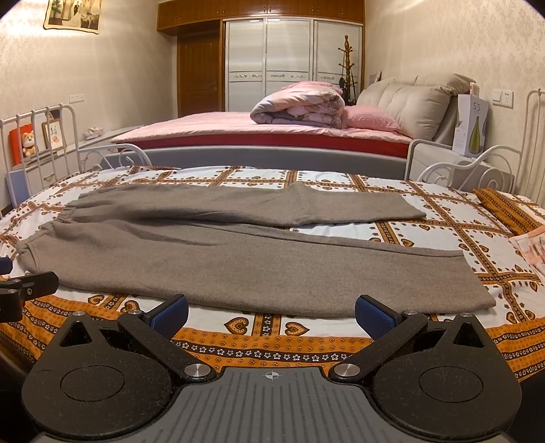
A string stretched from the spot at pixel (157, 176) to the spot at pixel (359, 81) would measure 382.1 cm.
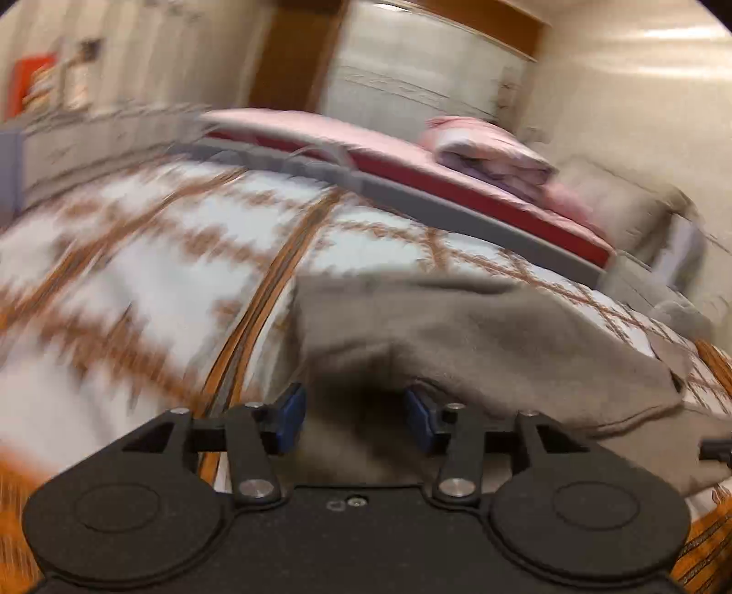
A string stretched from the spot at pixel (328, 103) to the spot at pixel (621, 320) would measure 376.3 cm.
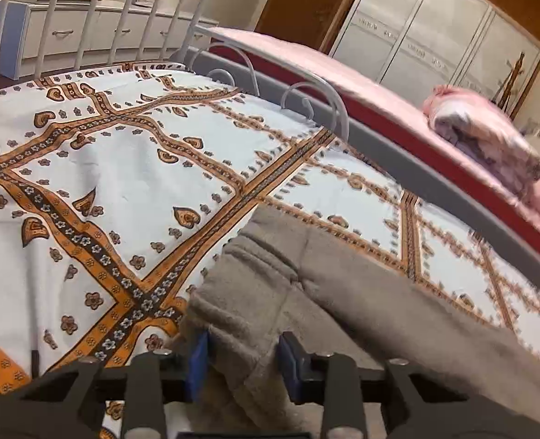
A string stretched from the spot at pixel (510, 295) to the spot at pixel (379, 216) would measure 30.8 cm.
